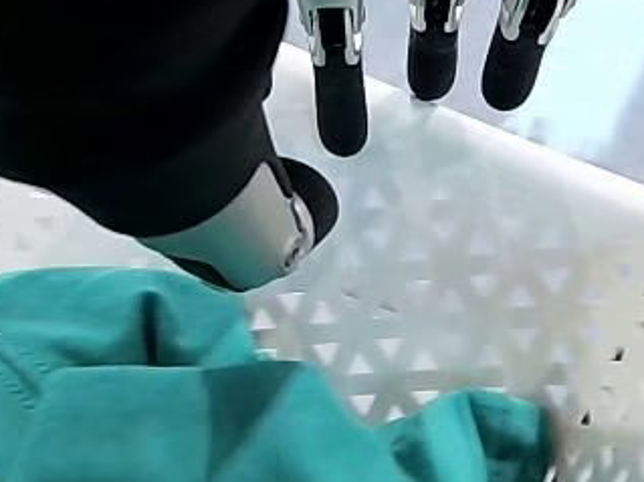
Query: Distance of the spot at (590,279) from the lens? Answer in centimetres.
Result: I'd estimate 15.2 cm.
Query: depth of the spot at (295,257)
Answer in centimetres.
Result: 10.8 cm.
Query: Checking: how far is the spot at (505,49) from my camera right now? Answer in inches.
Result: I'd say 5.7 in.
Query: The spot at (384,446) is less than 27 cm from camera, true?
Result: yep
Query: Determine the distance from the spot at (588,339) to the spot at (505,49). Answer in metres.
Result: Around 0.072 m, point to point.
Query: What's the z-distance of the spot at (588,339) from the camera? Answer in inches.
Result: 5.7 in from the camera.
